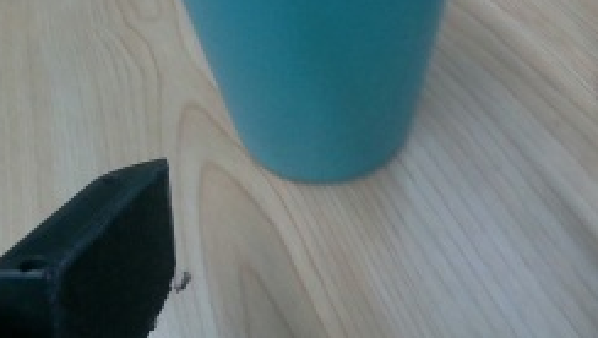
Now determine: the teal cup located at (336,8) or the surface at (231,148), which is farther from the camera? The surface at (231,148) is farther.
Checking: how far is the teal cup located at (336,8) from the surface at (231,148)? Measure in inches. Estimated: 3.1 inches.
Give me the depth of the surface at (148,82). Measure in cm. The surface at (148,82) sits about 20.0 centimetres away.
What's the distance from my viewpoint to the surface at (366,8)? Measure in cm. The camera is 11.1 centimetres from the surface at (366,8).
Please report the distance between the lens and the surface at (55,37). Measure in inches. Its depth is about 8.6 inches.
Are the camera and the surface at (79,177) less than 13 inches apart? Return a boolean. True
